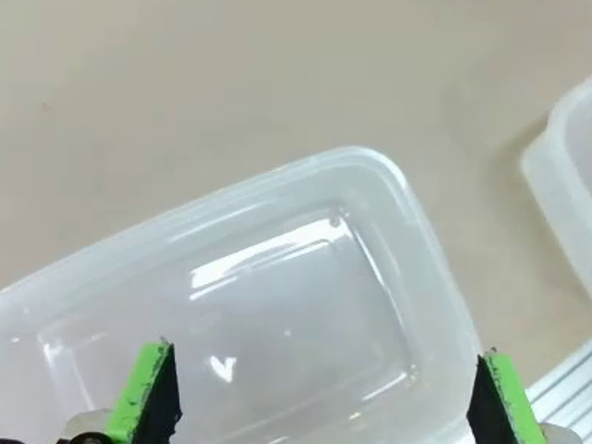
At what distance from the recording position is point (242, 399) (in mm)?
420

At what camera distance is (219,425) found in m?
0.417

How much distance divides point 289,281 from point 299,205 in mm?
62

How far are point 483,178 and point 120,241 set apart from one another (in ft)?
1.020

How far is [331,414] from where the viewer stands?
42.2 cm

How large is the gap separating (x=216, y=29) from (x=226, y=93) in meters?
0.062

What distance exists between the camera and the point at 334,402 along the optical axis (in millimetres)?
423

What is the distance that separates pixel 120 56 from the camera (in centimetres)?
44.5

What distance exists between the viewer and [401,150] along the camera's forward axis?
448mm

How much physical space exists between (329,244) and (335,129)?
0.096 meters

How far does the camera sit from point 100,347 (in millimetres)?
418

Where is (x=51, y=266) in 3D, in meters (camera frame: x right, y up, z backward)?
(-0.204, -0.037, -0.420)

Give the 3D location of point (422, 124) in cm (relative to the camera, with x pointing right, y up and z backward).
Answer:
(10.8, 8.3, -45.1)

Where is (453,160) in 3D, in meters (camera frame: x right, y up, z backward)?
(0.135, 0.053, -0.449)

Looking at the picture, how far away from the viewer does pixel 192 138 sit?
440 mm

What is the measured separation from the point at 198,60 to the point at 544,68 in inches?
12.60

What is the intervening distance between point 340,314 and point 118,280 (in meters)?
0.182

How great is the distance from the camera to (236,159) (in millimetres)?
440
